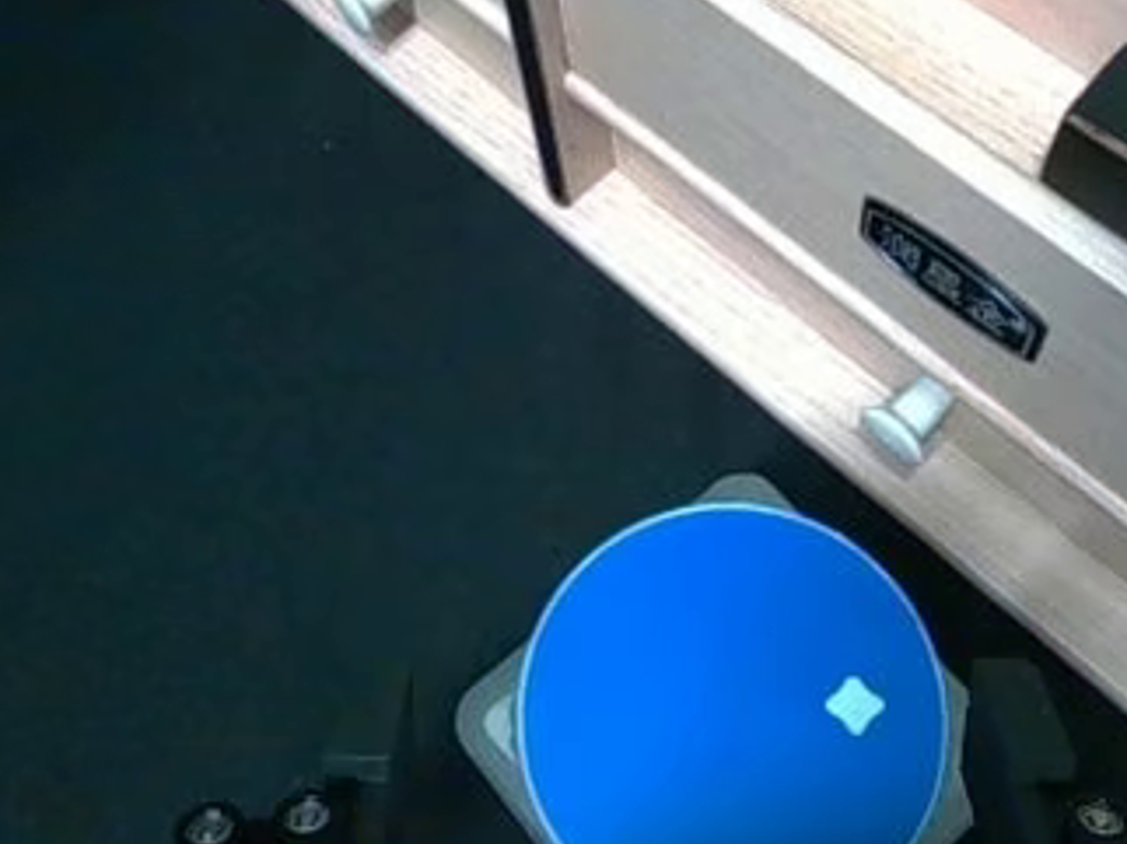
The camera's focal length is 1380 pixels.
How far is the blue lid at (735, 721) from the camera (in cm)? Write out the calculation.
True span ≈ 5.3 cm
Edges: (519, 721), (946, 721)
Span in pixels = 946 - 519 = 427 px
Distance = focal length * true span / span in pixels = 1380 * 5.3 / 427 = 17.1 cm
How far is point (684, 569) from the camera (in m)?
0.182
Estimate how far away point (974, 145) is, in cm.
16.9
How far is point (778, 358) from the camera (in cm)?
24.9
